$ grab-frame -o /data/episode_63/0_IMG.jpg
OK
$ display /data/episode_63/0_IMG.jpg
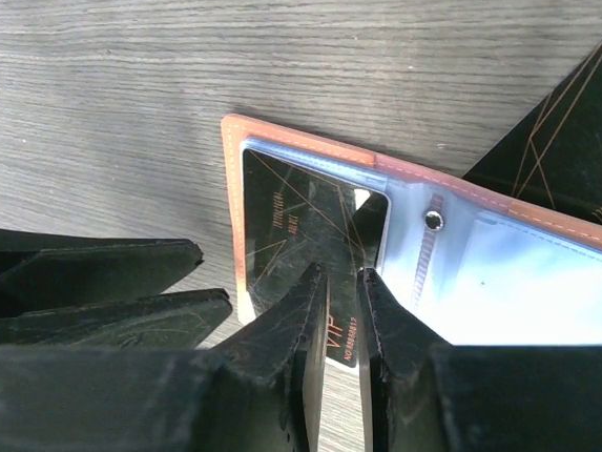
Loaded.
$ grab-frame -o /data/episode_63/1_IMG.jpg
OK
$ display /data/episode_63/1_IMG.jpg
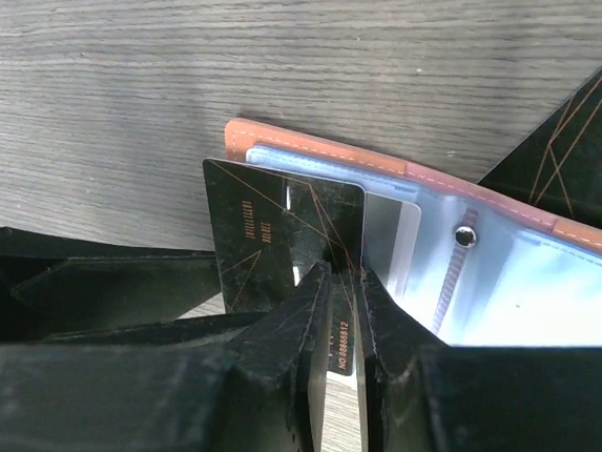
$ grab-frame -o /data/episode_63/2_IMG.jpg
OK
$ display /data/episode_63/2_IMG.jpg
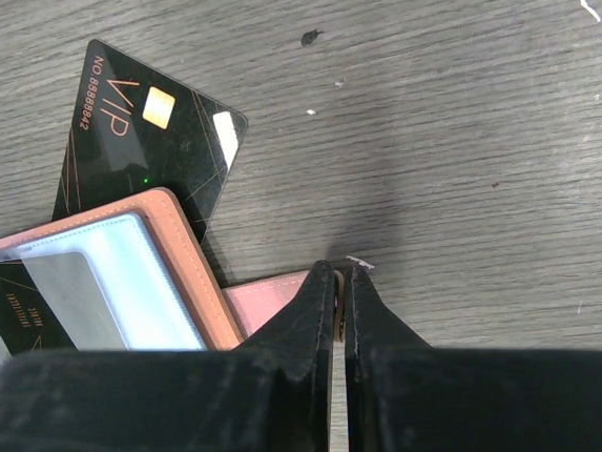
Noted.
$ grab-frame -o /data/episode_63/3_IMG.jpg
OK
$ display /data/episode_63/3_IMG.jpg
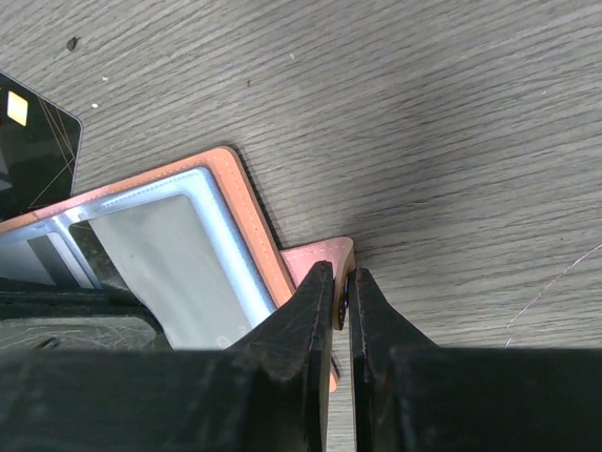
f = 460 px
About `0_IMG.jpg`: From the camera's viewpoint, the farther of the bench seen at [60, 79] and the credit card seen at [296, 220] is the bench.
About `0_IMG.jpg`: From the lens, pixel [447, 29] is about 113 millimetres away.
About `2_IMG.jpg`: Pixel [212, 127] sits 145 millimetres from the camera.
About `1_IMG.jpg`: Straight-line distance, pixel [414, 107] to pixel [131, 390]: 105 millimetres.
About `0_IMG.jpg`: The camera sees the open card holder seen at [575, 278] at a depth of 114 millimetres.
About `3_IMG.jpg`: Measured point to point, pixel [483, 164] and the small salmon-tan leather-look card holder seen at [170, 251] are 117 millimetres apart.
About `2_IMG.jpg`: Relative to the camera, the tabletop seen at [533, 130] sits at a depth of 121 millimetres.
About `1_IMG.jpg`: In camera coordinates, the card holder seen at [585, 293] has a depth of 107 millimetres.
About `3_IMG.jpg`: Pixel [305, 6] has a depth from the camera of 127 millimetres.
